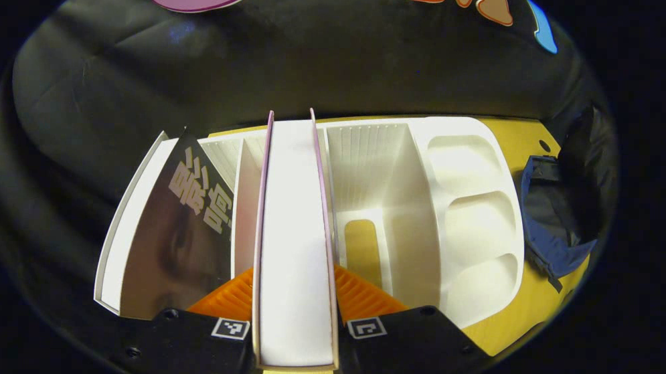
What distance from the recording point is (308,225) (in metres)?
0.12

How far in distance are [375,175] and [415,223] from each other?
0.08 meters

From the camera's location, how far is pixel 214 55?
0.23 meters

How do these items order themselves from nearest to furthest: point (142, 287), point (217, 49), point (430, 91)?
point (142, 287) < point (217, 49) < point (430, 91)

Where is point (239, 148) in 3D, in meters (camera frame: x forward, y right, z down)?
(0.185, -0.088, -0.042)

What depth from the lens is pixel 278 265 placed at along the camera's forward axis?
4.09 inches

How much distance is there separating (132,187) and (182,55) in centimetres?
28.5

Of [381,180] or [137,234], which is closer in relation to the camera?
[137,234]

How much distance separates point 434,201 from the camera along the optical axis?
6.17 inches

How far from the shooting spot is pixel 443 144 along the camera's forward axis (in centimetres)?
17.9

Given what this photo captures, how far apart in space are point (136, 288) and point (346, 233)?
264mm

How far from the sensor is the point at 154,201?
81 millimetres

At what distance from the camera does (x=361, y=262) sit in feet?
0.90

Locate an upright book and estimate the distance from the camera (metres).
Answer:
[294, 245], 0.114 metres

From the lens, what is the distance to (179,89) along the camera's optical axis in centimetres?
26.1

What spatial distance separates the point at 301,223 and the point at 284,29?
0.29 meters

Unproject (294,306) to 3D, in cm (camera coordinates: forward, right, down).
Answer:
(8.8, -1.6, 6.6)

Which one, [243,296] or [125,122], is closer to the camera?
[243,296]
